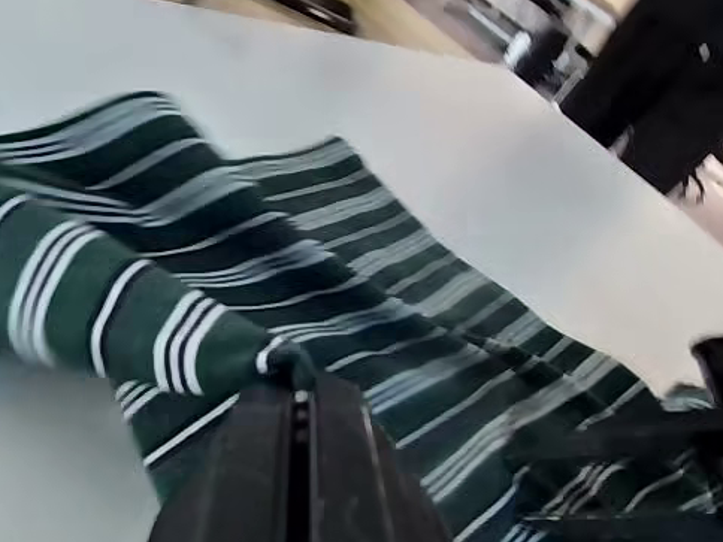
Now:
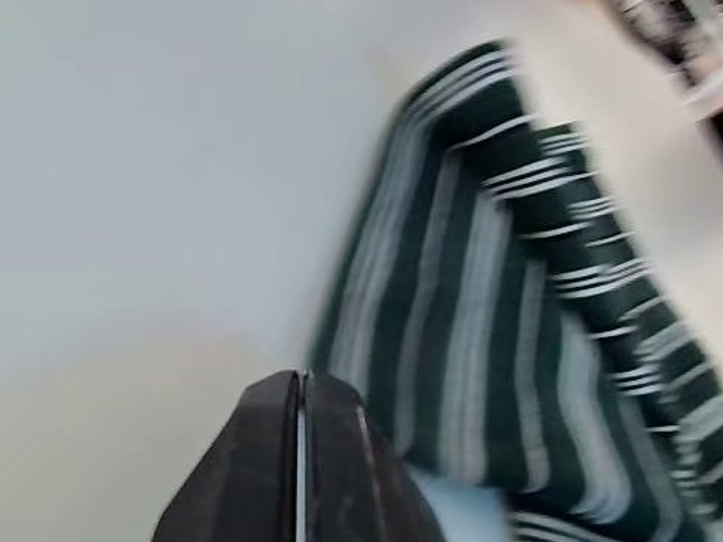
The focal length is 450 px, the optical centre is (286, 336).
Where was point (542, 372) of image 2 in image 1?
hidden
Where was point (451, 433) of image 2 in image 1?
hidden
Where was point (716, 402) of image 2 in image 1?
[582, 371]
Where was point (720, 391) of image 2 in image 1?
[586, 359]
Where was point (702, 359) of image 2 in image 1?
[555, 332]
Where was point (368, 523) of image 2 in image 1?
on the gripper
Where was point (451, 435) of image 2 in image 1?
hidden
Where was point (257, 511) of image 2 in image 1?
on the gripper
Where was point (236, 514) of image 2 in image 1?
on the gripper
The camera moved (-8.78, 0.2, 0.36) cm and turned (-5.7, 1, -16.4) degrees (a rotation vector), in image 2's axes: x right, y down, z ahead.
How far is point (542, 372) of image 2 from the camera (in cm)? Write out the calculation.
In image 1: hidden, so can't triangulate
Depth: about 18.7 cm
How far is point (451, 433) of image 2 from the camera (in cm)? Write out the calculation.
In image 1: hidden, so can't triangulate
Depth: about 15.0 cm
